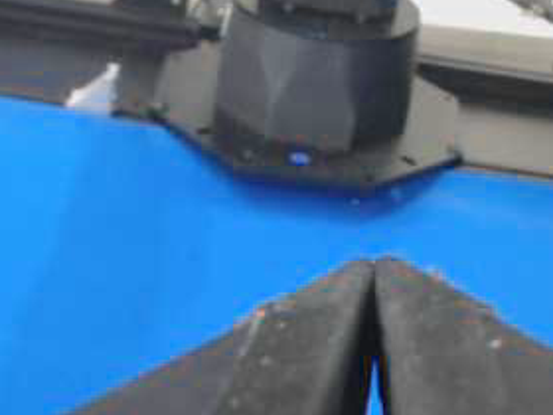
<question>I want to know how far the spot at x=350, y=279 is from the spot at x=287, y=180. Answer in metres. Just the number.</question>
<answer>0.61</answer>
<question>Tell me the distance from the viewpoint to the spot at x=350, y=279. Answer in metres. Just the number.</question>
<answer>0.14</answer>
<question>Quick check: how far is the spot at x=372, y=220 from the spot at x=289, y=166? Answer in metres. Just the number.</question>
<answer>0.06</answer>
